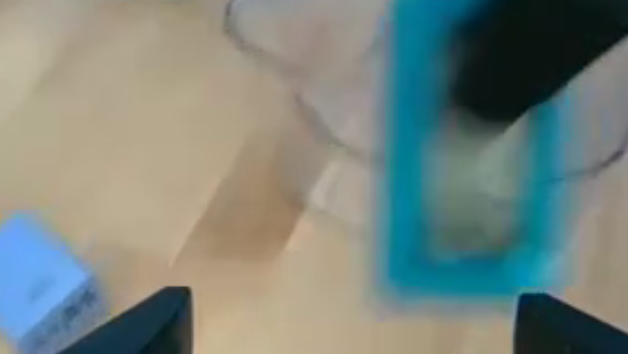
Checking: how far is the spot at pixel (x=3, y=195) from the spot at pixel (x=361, y=3) in centimeters? About 24.8 cm.
Of the spot at pixel (x=361, y=3) and the spot at pixel (x=104, y=161), is the latter farther from the camera? Nope.
For this image, determine the depth of the spot at pixel (x=3, y=195). I need it in centimeters. About 38.5 cm.
Q: distance between the spot at pixel (x=239, y=91) and the spot at pixel (x=185, y=330) in centimeters? About 33.8 cm.
distance camera the spot at pixel (x=181, y=138)
I need it in centimeters. About 40.7 cm.
I want to know how far the spot at pixel (x=185, y=330) is from the camera. I need it in centimeters. About 9.9 cm.
